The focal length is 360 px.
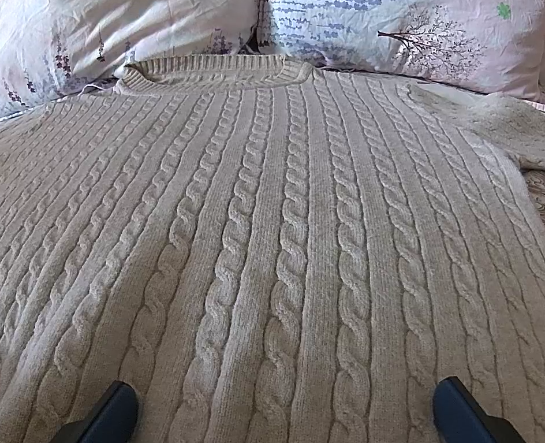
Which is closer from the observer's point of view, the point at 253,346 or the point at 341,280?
the point at 253,346

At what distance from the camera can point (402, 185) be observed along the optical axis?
0.19m

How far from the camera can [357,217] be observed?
0.17 metres

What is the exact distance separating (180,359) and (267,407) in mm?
34

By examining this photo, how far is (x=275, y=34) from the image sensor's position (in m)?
0.41

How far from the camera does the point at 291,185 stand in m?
0.19

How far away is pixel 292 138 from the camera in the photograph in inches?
9.60

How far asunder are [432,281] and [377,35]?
365 mm

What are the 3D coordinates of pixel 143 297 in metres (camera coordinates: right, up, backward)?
(-0.051, -0.028, -0.131)

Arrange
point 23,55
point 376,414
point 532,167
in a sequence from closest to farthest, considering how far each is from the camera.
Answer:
point 376,414, point 532,167, point 23,55

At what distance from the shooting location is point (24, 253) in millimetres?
158

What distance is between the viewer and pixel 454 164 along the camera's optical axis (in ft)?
0.71

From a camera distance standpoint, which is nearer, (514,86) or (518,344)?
(518,344)

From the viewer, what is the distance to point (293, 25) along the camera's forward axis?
393 millimetres

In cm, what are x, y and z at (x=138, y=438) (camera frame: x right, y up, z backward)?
(-4.2, -6.4, -8.8)

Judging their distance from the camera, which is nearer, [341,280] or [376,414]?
[376,414]

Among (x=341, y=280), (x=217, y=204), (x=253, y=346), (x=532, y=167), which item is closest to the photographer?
(x=253, y=346)

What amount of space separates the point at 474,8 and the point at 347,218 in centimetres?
38.5

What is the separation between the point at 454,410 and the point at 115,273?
138mm

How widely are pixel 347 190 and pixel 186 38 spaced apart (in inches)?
12.23

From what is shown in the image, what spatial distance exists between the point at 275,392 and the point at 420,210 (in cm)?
12.0

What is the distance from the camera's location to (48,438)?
8.1cm

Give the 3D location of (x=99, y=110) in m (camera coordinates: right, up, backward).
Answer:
(-0.184, 0.126, -0.339)
